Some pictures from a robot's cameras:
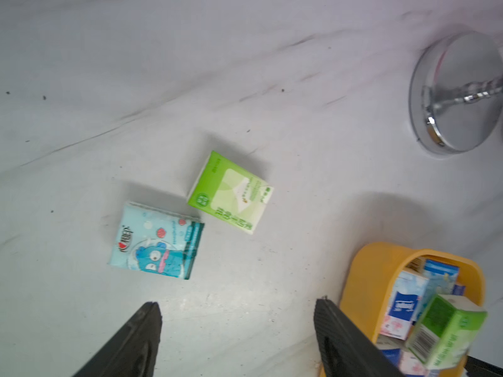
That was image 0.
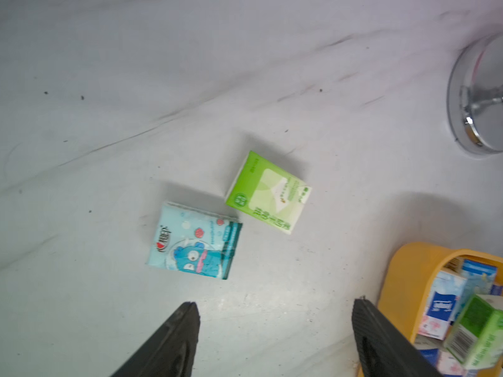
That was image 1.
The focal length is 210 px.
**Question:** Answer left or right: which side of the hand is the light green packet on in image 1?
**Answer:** right

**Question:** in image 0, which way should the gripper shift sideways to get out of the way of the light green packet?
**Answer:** left

